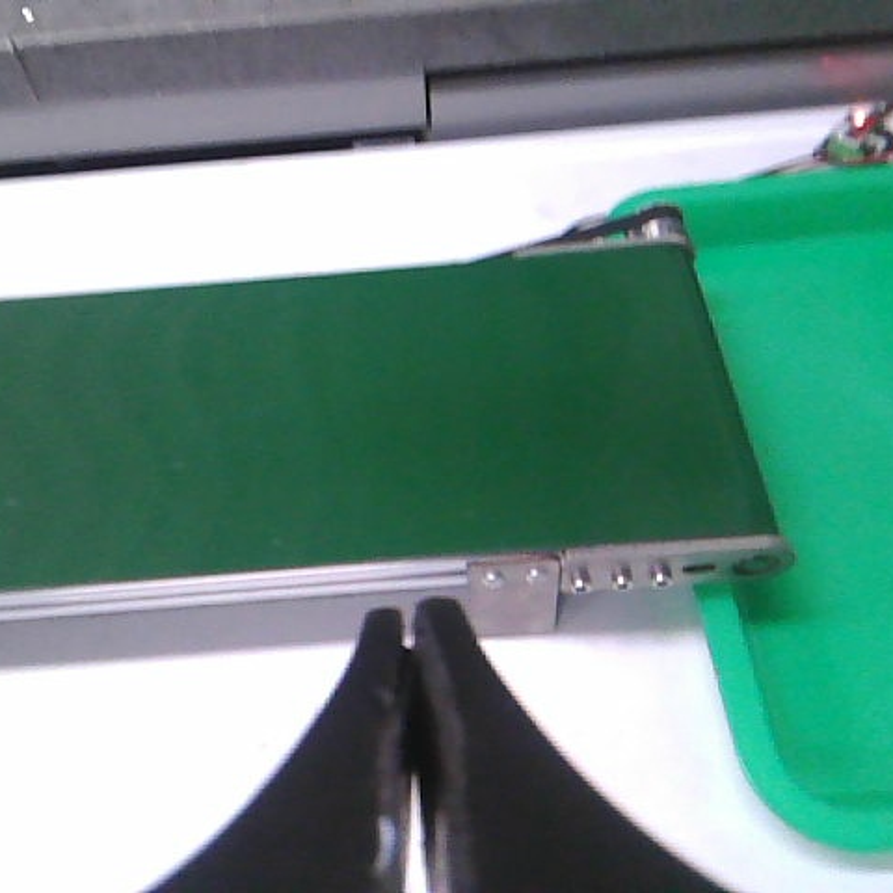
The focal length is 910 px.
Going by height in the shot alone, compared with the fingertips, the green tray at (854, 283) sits higher.
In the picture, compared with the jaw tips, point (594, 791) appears lower.
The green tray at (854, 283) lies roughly 43.2 cm from the fingertips.
